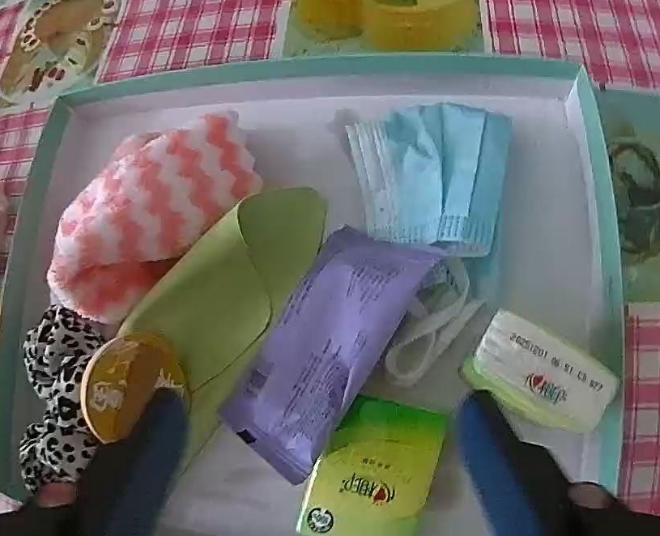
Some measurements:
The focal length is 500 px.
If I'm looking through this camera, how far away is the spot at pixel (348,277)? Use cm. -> 19 centimetres
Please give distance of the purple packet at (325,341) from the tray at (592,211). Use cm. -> 13 centimetres
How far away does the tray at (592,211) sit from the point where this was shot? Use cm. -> 20 centimetres
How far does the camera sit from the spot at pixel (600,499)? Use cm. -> 7 centimetres
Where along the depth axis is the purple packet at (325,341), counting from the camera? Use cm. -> 19 centimetres
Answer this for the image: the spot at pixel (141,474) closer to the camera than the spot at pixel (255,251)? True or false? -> true
